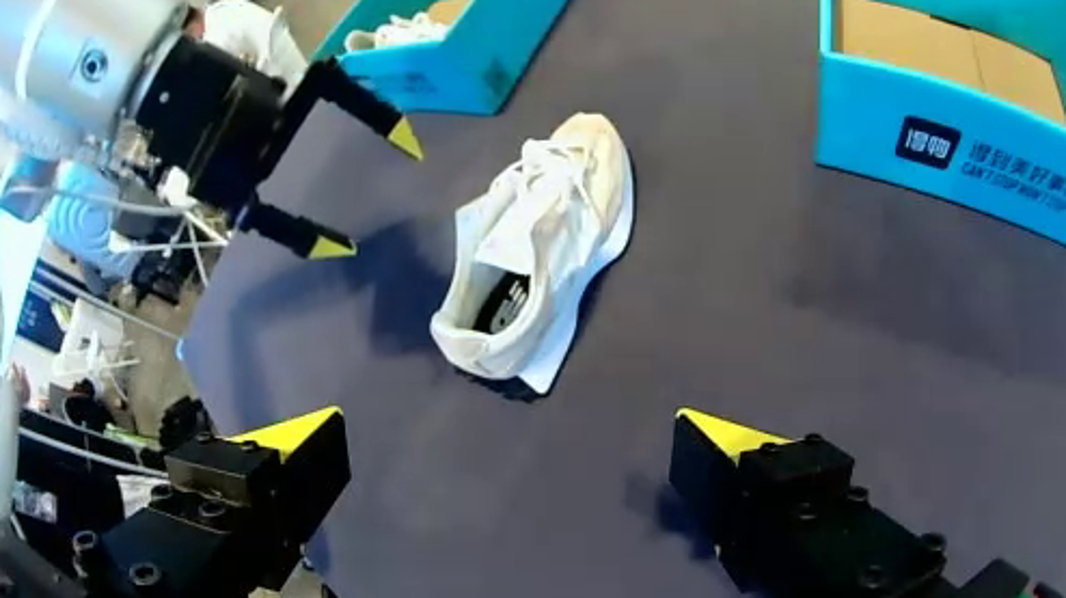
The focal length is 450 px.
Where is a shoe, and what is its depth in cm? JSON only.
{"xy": [536, 251], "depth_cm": 35.1}
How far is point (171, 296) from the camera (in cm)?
283.4
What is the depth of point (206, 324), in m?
0.788
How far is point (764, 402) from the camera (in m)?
0.309
